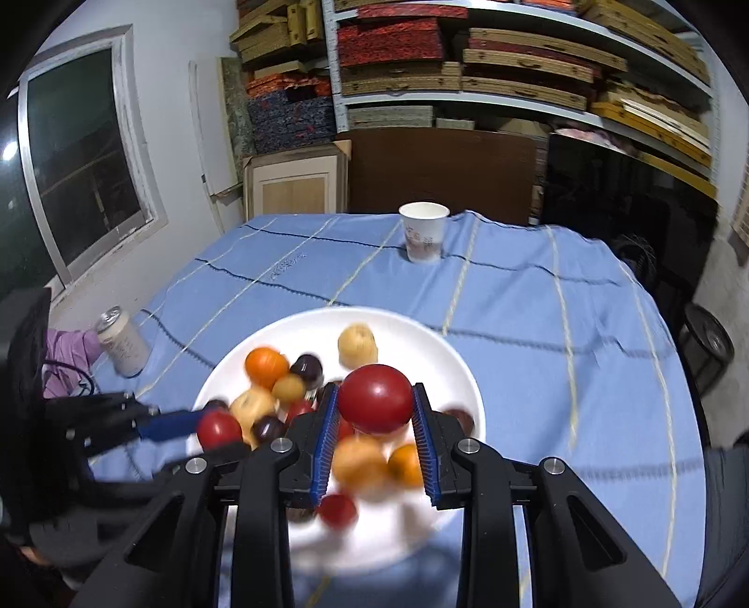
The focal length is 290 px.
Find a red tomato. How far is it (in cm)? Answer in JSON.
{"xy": [375, 397], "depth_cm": 10.7}
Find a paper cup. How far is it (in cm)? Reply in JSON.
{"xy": [422, 218], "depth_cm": 38.5}
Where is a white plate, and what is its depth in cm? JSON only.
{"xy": [391, 528], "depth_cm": 16.5}
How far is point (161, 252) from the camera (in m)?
1.10
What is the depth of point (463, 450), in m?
0.07
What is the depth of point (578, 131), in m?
0.79
